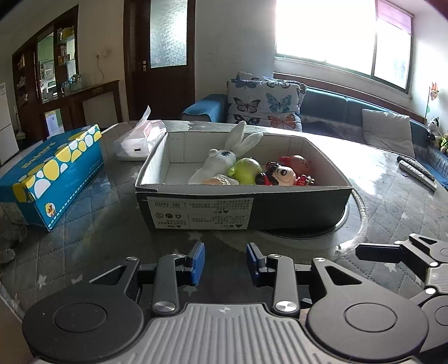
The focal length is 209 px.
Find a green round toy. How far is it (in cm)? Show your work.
Position in the image: (246, 174)
Endpoints: (235, 163), (254, 177)
Size in pixels = √((254 − 235)² + (177 − 163)²) = 24 px
True size ≈ 3.8 cm
Distance from the camera = focal length × true size ÷ size in pixels = 209 × 3.8 ÷ 24 = 33.1 cm
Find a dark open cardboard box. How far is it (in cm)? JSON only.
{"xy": [243, 208], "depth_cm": 24.0}
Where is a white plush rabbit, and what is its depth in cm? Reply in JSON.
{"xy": [221, 162], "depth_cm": 32.5}
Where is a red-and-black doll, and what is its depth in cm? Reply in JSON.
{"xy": [283, 174], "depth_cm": 29.9}
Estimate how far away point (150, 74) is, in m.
2.04
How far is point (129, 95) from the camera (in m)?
2.07
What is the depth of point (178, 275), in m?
0.10
